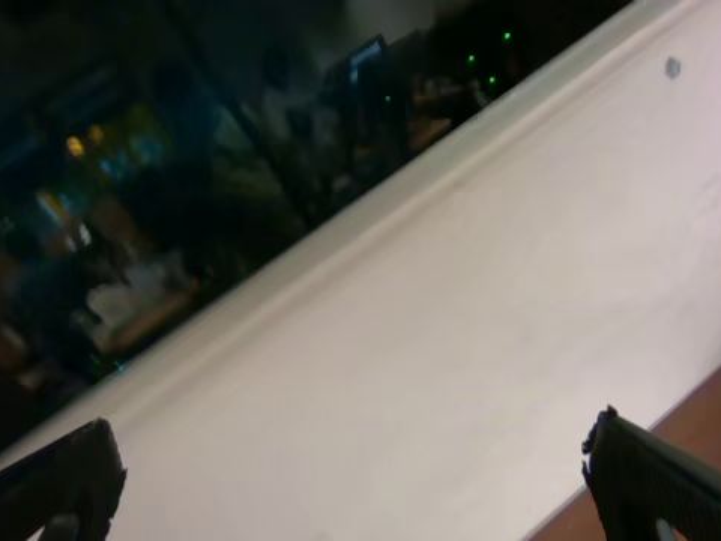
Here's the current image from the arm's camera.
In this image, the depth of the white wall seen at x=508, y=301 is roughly 44.9 cm.
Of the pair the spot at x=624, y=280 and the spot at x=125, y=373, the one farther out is the spot at x=624, y=280.
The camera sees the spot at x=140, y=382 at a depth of 37.6 cm.
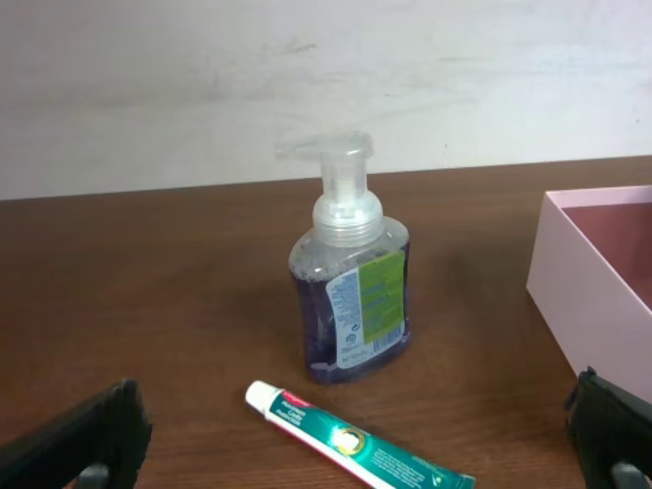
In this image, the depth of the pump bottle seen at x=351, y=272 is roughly 25.6 cm.
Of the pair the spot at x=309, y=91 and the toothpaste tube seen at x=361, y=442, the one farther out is the spot at x=309, y=91.
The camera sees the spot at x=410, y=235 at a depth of 46.4 cm.
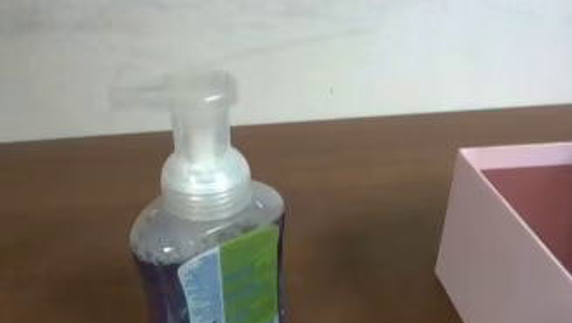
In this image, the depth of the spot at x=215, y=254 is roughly 25.3 cm.
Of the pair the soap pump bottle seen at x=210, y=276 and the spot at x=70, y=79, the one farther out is the spot at x=70, y=79.
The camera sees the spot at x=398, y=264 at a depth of 40.1 cm.
